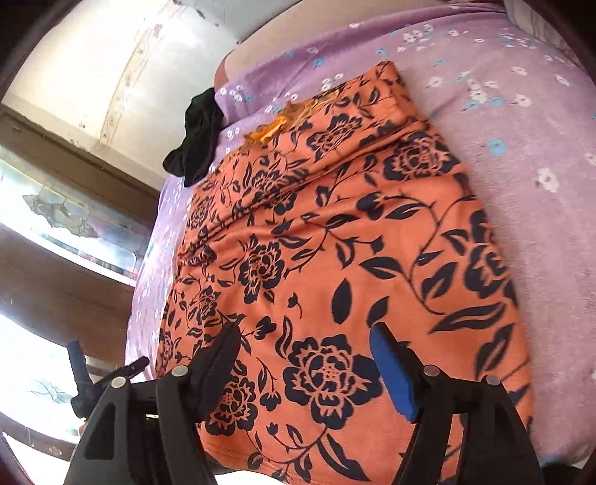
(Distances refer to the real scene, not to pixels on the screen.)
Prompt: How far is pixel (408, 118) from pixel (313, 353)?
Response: I'd say 24.2 centimeters.

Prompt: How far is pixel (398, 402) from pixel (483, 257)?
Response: I'd say 10.8 centimeters.

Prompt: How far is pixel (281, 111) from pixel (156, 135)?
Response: I'd say 100.0 centimeters.

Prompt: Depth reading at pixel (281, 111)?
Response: The depth is 39.8 centimeters.

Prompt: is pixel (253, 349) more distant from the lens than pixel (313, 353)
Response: yes

